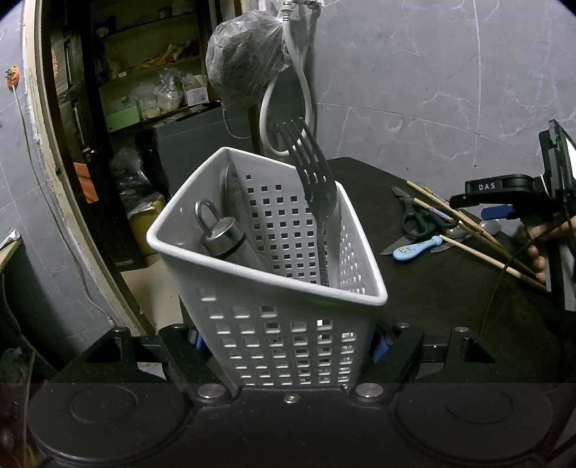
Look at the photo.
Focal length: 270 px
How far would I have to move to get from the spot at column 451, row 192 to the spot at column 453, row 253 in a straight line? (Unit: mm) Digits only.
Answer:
181
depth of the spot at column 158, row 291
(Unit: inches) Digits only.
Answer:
55.5
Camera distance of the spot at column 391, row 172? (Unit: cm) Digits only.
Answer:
57.5
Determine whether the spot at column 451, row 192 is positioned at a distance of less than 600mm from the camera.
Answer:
Yes
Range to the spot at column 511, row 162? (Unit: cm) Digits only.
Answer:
29.9
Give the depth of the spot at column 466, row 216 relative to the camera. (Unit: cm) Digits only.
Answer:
38.9
